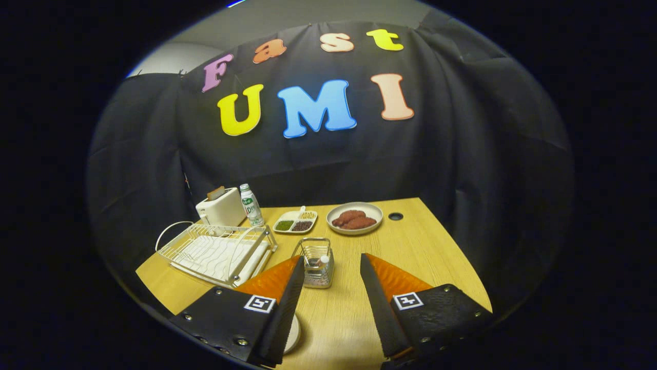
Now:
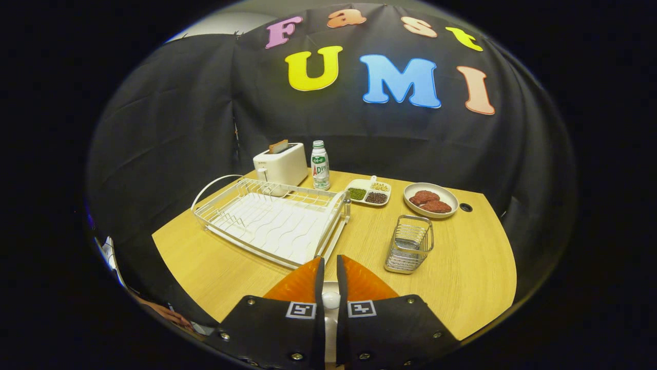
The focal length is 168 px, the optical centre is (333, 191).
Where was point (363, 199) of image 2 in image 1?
[290, 229]
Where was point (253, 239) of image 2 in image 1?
[202, 269]
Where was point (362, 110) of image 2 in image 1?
[285, 146]
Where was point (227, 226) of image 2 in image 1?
[183, 262]
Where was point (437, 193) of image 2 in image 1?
[362, 210]
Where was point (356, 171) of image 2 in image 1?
[289, 204]
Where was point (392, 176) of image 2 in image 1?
[322, 202]
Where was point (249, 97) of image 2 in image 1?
[193, 145]
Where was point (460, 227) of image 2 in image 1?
[387, 237]
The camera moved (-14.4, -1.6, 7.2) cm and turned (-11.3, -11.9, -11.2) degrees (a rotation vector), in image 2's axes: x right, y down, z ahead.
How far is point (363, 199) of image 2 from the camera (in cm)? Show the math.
Same point in image 1: (290, 229)
Lens distortion: too large to triangulate
Estimated depth ≈ 53.5 cm
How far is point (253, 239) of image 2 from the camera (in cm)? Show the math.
Same point in image 1: (202, 269)
Lens distortion: too large to triangulate
Estimated depth ≈ 37.5 cm
